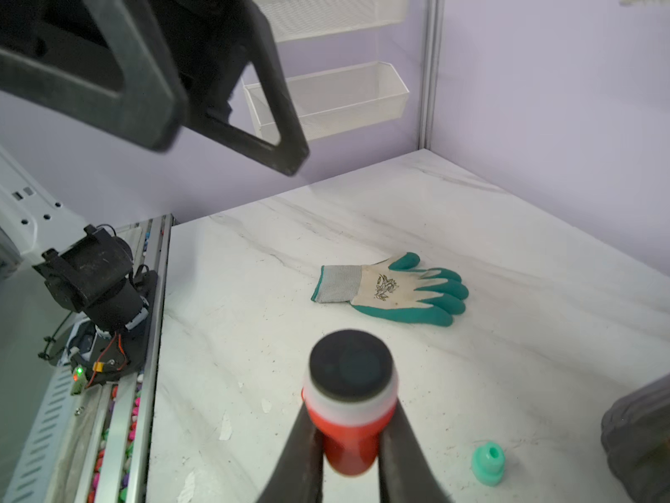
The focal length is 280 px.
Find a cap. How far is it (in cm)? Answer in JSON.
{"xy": [487, 458], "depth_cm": 24.5}
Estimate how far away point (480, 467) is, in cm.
25.6
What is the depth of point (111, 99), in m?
0.067
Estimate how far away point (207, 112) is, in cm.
14.3
